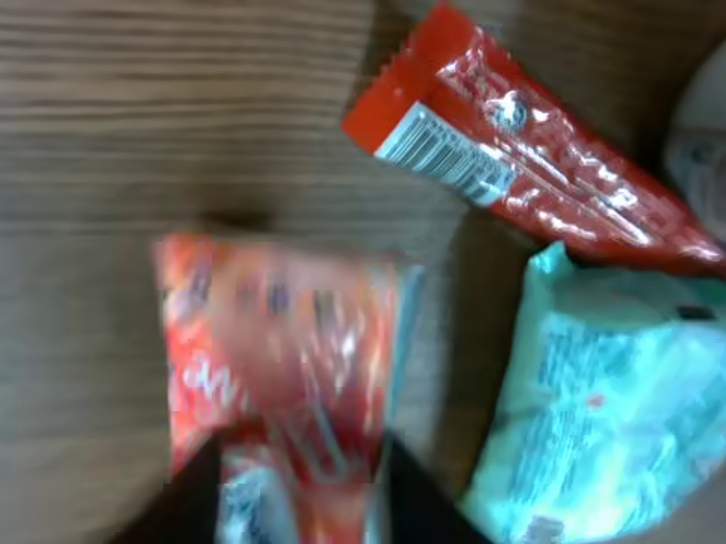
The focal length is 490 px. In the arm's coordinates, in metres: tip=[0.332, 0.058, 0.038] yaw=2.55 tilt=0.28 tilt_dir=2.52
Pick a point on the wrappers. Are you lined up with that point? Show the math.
Wrappers: pixel (536, 151)
Where the gripper would land: (302, 450)
Gap right in the image ≈ 0.067 m
Gap up in the image ≈ 0.047 m
Image right, in the arm's axes = (cos(yaw), sin(yaw)) = (cos(2.55), sin(2.55)) = (-0.830, 0.558)
Image up, in the arm's axes = (-sin(yaw), cos(yaw)) = (-0.558, -0.830)
Move = gap right * image right + gap up * image up = 0.067 * (-0.830, 0.558) + 0.047 * (-0.558, -0.830) = (-0.082, -0.002) m
New position = tip + move = (0.332, 0.058) + (-0.082, -0.002) = (0.250, 0.056) m
Length of the move = sqrt((-0.082)^2 + (-0.002)^2) = 0.082 m
Lined up (within 0.02 m)? 0.082 >= 0.02, so no
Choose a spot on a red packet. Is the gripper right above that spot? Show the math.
Red packet: pixel (277, 363)
Where the gripper would land: (302, 450)
Gap right in the image ≈ -0.004 m
Gap up in the image ≈ 0.020 m
Image right, in the arm's axes = (cos(yaw), sin(yaw)) = (cos(2.55), sin(2.55)) = (-0.830, 0.558)
Image up, in the arm's axes = (-sin(yaw), cos(yaw)) = (-0.558, -0.830)
Move = gap right * image right + gap up * image up = -0.004 * (-0.830, 0.558) + 0.020 * (-0.558, -0.830) = (-0.008, -0.019) m
New position = tip + move = (0.332, 0.058) + (-0.008, -0.019) = (0.324, 0.039) m
Length of the move = sqrt((-0.008)^2 + (-0.019)^2) = 0.021 m
Lined up (within 0.02 m)? 0.021 >= 0.02, so no
